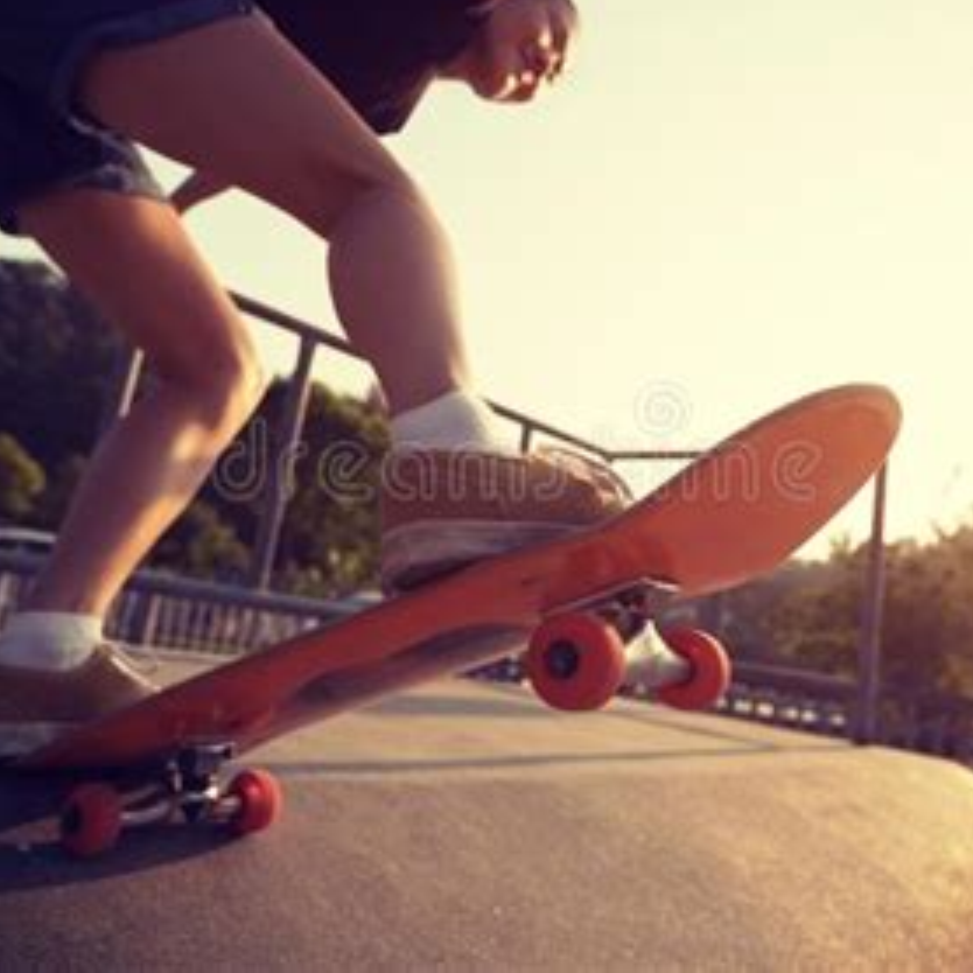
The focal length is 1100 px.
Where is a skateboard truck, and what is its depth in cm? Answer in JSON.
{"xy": [173, 799], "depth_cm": 96.3}
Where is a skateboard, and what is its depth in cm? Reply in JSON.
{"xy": [495, 617], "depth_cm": 92.2}
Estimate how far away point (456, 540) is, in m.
0.917
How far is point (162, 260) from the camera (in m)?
1.158
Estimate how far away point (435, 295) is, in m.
0.947
